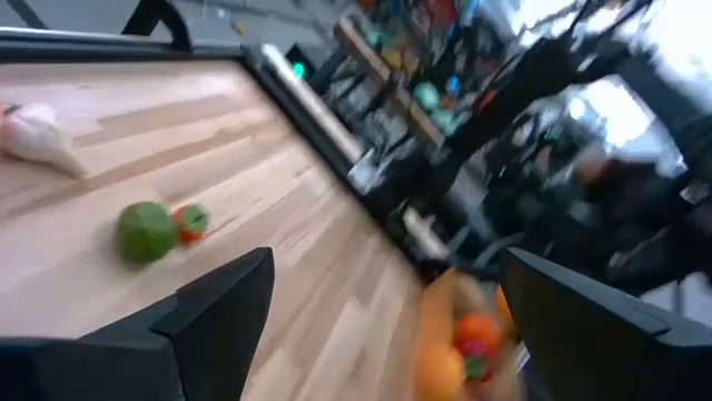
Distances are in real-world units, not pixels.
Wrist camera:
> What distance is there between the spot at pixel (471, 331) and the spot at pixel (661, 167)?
It comes to 35.2 centimetres.
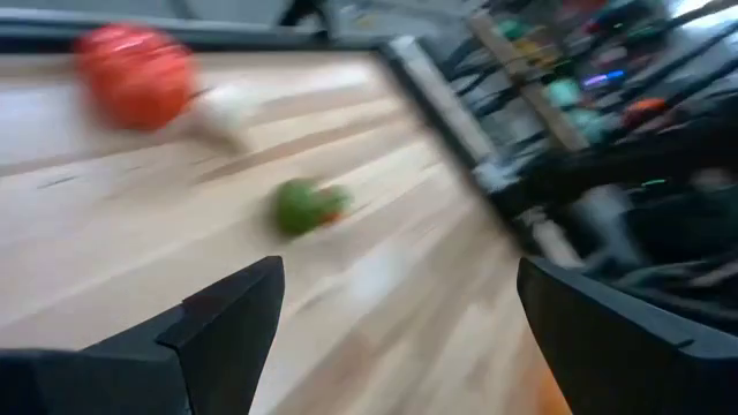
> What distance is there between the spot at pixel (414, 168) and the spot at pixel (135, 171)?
It comes to 37.0 centimetres.
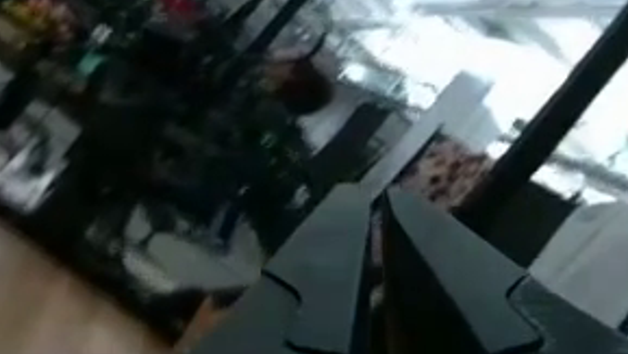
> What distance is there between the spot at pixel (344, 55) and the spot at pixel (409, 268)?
It comes to 484.5 centimetres.
